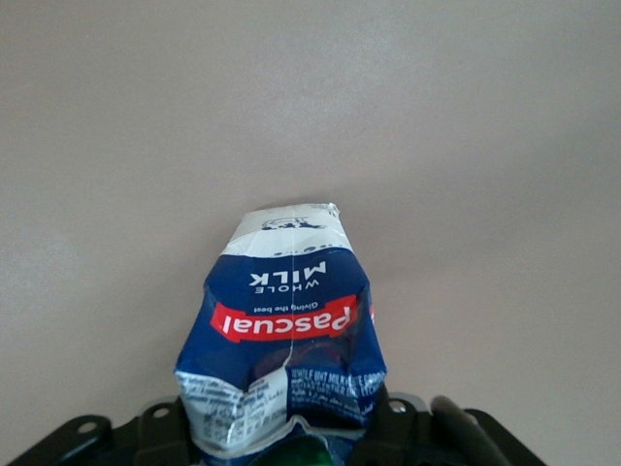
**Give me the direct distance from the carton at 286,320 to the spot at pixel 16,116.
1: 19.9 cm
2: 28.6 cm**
2

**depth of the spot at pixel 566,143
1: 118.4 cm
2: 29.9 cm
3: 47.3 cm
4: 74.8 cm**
2

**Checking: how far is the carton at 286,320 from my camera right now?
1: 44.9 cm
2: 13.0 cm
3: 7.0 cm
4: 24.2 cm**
2

